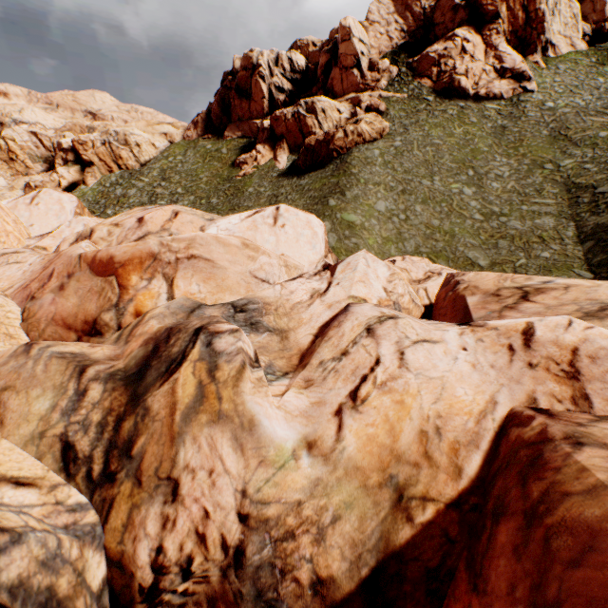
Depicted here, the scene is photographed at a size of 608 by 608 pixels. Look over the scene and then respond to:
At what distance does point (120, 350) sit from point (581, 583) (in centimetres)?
867

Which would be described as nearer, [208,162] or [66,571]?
[66,571]

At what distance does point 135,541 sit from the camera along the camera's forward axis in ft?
16.9

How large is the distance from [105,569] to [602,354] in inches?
394

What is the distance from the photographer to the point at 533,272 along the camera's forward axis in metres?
22.7

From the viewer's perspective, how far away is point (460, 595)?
4.25 meters

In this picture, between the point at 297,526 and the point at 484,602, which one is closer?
the point at 484,602

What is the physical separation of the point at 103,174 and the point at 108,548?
56.6m

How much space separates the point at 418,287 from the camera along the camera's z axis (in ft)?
55.3

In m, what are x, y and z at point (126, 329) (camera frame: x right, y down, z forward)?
(-4.83, 0.69, 8.29)

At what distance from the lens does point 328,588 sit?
481cm

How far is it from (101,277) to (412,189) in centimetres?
2950

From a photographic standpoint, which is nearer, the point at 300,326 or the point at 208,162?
the point at 300,326

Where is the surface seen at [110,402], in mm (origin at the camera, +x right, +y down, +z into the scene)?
(-4009, 2039, 6305)

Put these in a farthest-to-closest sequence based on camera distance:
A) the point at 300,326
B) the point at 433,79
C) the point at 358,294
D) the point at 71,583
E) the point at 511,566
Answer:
1. the point at 433,79
2. the point at 358,294
3. the point at 300,326
4. the point at 71,583
5. the point at 511,566

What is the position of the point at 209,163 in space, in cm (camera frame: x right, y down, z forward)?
(-1435, -2128, 4616)

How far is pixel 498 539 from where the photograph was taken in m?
4.00

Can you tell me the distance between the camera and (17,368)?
6.75m

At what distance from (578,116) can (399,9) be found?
30.9 meters

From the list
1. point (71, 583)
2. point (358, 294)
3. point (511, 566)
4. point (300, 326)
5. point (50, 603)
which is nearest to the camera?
point (511, 566)

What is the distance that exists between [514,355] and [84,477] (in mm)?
9184

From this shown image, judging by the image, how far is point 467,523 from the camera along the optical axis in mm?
4734

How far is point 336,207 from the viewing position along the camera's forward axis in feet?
94.3
